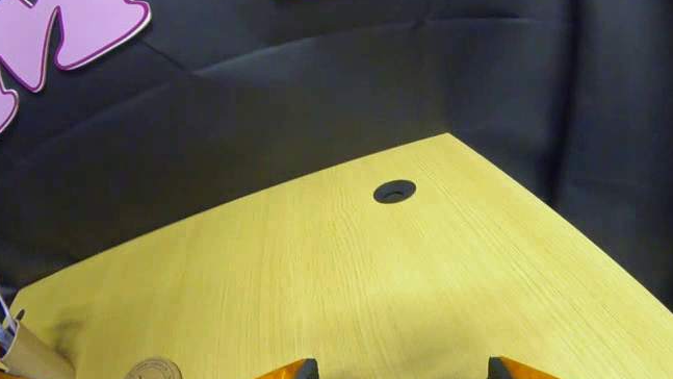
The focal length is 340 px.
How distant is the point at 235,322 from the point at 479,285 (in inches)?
8.28

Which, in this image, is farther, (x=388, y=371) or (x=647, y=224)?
(x=647, y=224)

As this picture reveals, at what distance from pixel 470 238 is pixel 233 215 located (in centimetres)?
32.3

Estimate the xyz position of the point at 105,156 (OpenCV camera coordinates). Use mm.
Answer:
(-346, -65, 413)

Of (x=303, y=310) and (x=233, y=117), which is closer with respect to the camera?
(x=303, y=310)

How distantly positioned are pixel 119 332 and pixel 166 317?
0.274ft

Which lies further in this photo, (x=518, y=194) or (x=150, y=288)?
(x=150, y=288)

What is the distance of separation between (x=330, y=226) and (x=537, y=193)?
0.364 metres

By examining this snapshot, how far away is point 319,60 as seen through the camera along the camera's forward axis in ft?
1.341

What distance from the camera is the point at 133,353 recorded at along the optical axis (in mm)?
262

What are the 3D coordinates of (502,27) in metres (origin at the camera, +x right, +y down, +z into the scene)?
(0.224, -0.273, 0.390)

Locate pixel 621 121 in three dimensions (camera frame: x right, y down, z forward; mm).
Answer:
(375, -120, 326)

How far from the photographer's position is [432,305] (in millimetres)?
227

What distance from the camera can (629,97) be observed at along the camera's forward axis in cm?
30.2

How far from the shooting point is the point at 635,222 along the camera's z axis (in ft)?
1.162

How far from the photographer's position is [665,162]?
11.46 inches

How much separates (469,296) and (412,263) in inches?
2.51

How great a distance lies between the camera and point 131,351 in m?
0.266

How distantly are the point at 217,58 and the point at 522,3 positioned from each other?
16.68 inches

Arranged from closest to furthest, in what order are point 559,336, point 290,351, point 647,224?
1. point 559,336
2. point 290,351
3. point 647,224

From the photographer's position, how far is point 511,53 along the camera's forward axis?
1.342 ft

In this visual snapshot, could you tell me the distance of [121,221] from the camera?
487 mm

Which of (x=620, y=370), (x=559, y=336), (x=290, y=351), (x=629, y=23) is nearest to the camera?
(x=620, y=370)
